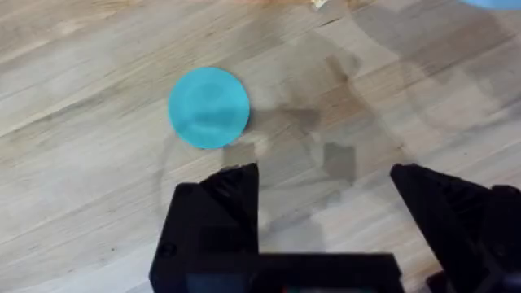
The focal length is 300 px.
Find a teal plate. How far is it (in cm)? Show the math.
Location: (208, 107)
Edge pixels: (168, 107), (249, 107)
Size in pixels = 249 - 168 = 81 px
True size ≈ 11.5 cm
Distance = focal length * true size / size in pixels = 300 * 11.5 / 81 = 42.6 cm
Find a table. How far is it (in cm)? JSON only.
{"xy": [98, 65], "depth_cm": 42.1}
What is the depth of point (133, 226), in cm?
42.7
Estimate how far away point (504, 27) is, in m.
0.442
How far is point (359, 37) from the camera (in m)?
0.434
